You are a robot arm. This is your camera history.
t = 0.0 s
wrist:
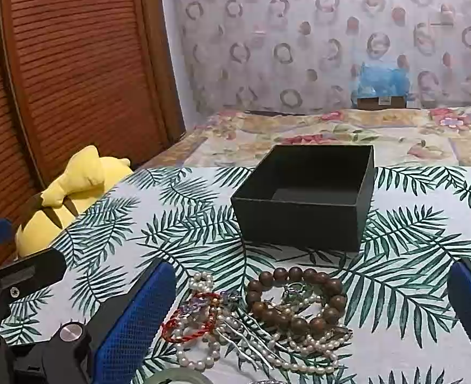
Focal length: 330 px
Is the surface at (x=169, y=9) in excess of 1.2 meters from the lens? Yes.
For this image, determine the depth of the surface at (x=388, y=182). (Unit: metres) 0.39
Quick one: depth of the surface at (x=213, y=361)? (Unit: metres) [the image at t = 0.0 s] 0.24
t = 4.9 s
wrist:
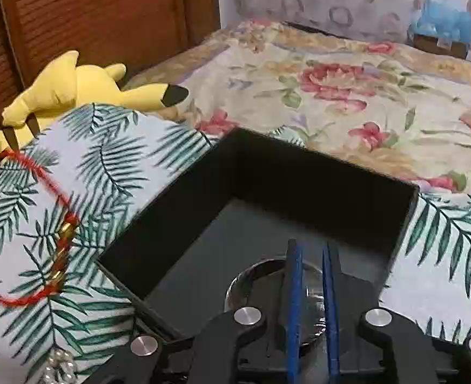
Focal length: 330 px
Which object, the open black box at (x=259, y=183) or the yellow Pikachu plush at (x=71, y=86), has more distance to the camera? yellow Pikachu plush
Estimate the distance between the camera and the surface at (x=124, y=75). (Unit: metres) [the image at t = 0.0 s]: 1.31
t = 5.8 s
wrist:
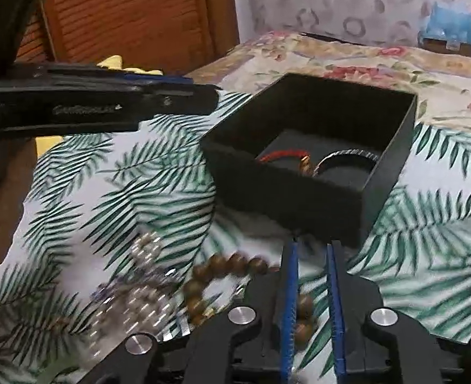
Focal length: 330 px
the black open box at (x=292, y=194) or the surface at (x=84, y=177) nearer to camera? black open box at (x=292, y=194)
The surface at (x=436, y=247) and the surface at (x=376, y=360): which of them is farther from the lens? surface at (x=436, y=247)
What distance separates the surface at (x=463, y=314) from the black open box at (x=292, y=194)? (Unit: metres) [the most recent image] 0.13
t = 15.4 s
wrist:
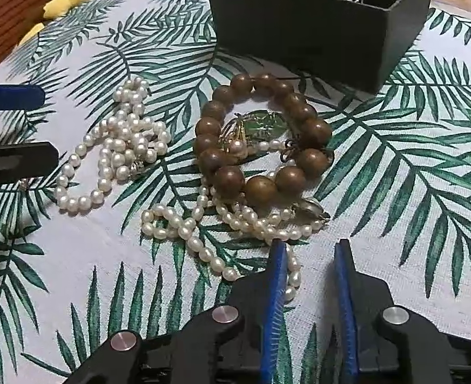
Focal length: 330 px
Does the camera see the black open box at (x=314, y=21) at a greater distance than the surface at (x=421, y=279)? Yes.
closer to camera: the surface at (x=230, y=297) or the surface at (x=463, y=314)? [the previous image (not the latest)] surface at (x=463, y=314)
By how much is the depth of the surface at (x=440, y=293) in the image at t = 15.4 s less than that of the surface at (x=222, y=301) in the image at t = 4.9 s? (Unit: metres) 0.09
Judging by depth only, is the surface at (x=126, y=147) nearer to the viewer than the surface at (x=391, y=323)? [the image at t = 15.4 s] No.
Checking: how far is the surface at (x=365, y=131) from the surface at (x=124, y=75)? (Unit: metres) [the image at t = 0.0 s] 1.05
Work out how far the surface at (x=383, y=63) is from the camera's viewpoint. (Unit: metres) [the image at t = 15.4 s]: 0.16
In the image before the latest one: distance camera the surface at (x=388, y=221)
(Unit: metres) 0.22
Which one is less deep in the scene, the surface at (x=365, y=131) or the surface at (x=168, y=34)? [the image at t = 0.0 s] surface at (x=365, y=131)
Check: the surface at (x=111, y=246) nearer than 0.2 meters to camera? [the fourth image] Yes.
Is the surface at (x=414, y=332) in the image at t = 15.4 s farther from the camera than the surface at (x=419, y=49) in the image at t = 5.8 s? No.
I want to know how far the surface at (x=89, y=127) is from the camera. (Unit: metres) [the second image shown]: 0.38
